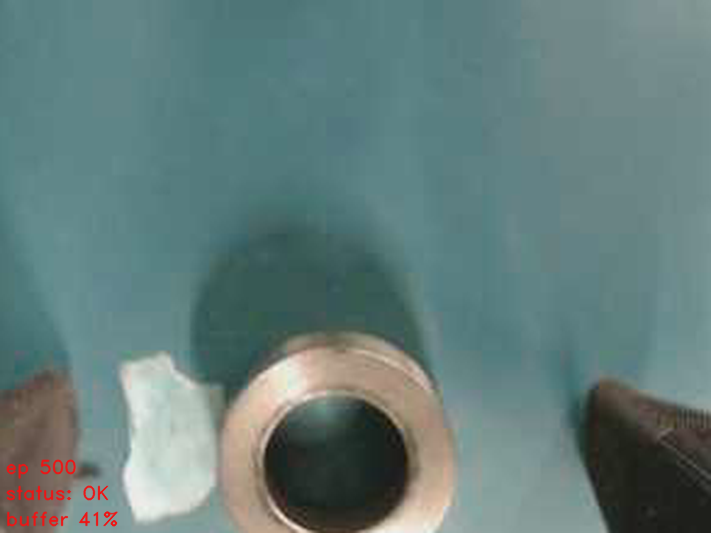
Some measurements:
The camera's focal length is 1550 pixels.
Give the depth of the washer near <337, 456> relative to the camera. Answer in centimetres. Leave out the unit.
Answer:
16.8
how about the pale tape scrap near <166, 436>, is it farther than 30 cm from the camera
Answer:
nope
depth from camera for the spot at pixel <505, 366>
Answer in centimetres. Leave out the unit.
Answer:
16.9
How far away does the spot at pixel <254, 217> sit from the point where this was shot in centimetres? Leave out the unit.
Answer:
16.6
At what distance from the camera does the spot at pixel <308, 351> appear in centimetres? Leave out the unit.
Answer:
15.4
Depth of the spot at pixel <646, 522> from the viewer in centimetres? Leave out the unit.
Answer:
14.8
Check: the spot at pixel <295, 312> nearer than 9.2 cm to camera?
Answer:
nope
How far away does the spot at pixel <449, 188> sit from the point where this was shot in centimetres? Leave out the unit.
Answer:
16.7
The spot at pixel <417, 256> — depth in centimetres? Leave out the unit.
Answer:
16.7
